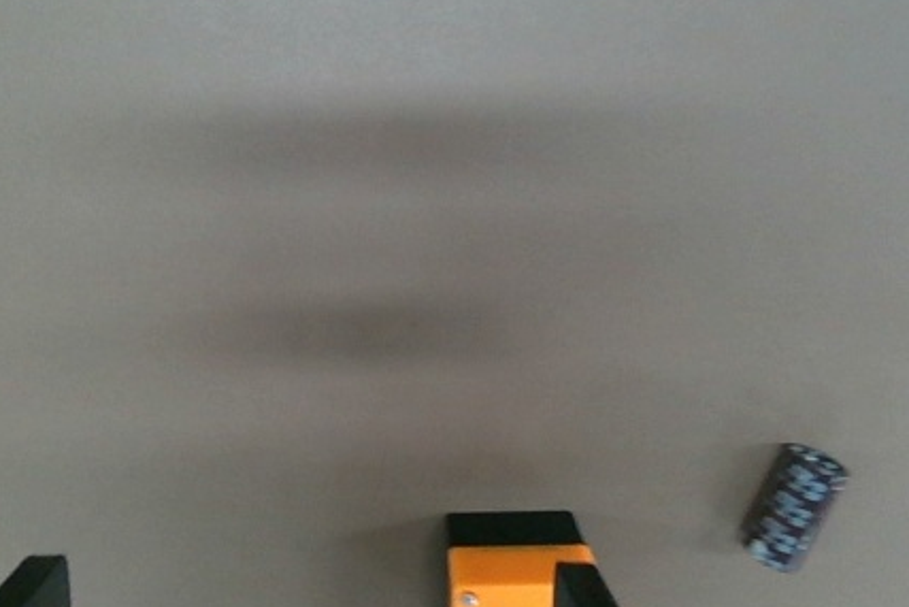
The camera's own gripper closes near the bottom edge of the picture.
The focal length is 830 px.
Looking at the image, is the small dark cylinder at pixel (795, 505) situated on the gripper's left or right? Right, I think.
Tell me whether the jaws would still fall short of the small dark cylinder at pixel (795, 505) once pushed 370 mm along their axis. No
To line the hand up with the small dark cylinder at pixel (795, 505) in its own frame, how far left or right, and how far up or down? Move 229 mm to the right and 84 mm down.
